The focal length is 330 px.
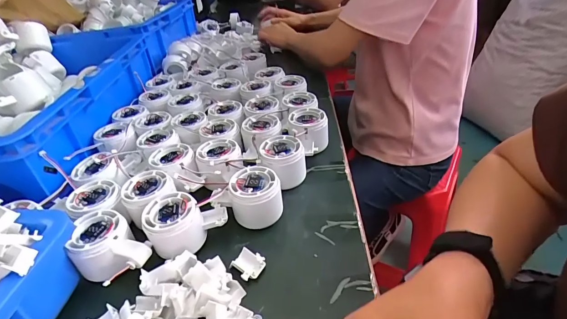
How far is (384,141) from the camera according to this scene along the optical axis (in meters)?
0.790

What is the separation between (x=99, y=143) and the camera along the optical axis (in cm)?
47.7

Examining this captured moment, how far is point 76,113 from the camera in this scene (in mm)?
455

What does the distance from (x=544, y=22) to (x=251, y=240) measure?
1970 millimetres

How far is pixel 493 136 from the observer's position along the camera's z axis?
5.252ft

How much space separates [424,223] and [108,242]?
780mm

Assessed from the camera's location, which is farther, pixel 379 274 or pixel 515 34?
pixel 515 34

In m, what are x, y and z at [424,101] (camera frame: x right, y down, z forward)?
(0.315, -0.130, 0.732)

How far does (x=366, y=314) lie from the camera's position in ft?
0.672

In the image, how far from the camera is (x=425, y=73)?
0.706 meters

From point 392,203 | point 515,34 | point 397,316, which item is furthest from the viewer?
point 515,34

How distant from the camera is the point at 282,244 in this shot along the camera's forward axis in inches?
14.12

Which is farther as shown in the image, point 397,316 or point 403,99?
point 403,99

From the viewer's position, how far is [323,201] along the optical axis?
410 millimetres

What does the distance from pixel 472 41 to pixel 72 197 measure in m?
0.745

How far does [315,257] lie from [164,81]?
0.489 meters

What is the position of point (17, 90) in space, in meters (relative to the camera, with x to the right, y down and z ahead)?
(-0.360, -0.094, 0.445)

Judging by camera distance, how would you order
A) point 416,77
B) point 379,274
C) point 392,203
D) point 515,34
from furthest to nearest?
point 515,34 → point 379,274 → point 392,203 → point 416,77

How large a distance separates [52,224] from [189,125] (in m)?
0.244

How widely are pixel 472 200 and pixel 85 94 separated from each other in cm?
50.1

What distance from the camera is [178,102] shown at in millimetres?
575

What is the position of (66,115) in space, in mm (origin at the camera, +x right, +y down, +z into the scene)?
(-285, -58, 431)

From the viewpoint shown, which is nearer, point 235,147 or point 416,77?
point 235,147
